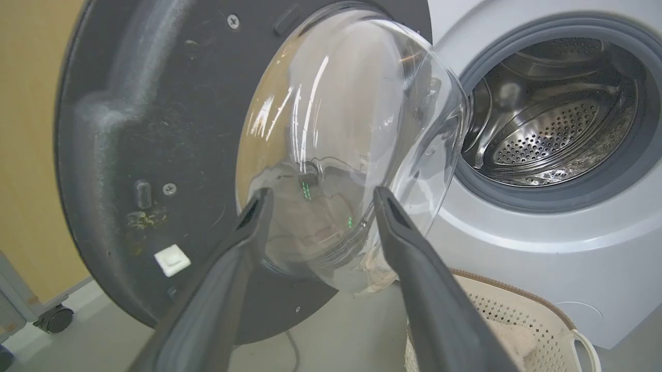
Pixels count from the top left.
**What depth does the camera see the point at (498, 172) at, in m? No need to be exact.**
I'd say 0.82m.

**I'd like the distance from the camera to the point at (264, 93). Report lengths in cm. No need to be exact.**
Roughly 18cm.

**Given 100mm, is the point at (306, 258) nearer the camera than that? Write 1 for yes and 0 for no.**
0

